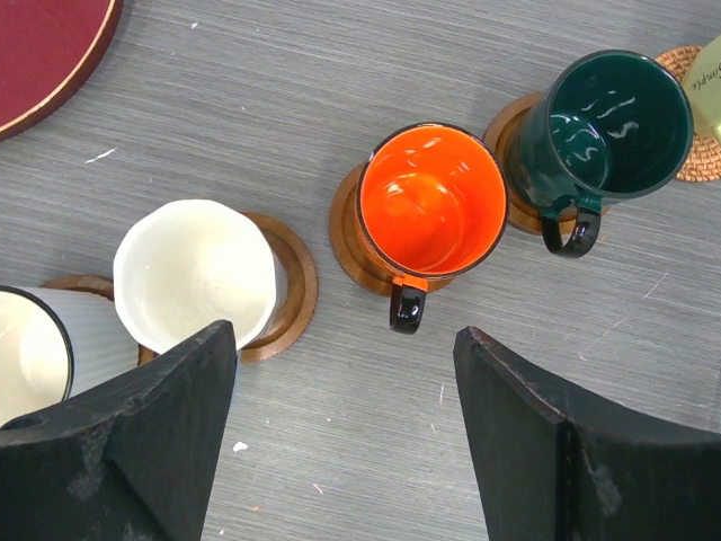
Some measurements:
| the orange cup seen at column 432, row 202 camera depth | 36.0 centimetres |
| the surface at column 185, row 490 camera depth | 10.4 centimetres |
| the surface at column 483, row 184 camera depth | 30.4 centimetres |
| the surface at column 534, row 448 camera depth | 8.6 centimetres |
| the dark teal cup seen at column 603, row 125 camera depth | 35.0 centimetres |
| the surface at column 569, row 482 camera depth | 7.2 centimetres |
